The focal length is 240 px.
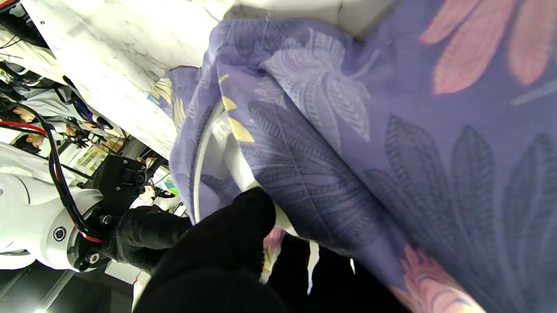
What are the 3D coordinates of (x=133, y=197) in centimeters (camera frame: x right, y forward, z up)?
(-14.8, 25.0, -3.3)

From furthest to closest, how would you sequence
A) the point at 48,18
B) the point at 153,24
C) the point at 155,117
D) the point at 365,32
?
the point at 155,117 → the point at 48,18 → the point at 153,24 → the point at 365,32

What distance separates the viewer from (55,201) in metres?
0.219

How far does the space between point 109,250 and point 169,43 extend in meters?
0.193

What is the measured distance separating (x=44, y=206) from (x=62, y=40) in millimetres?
273

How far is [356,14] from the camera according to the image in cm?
10.4

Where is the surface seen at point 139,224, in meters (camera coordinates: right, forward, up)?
(-0.106, 0.186, -0.046)

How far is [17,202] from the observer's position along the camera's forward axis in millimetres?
211

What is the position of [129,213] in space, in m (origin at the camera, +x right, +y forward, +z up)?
(-0.126, 0.207, -0.041)

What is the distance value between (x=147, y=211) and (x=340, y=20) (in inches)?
7.72

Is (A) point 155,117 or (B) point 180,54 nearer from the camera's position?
(B) point 180,54

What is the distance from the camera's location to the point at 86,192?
23.7 cm

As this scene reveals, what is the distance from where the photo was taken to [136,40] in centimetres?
23.1

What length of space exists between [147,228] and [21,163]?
0.574 ft

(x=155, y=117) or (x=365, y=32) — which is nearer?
(x=365, y=32)

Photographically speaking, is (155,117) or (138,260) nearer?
(138,260)

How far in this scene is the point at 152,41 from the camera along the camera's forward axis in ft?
0.704

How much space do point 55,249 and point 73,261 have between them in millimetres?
18

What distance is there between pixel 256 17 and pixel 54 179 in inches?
9.20

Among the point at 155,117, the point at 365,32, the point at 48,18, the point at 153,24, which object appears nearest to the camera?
the point at 365,32

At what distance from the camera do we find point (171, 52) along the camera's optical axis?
21.6cm

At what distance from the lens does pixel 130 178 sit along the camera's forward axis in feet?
0.807

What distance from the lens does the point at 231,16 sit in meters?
0.143
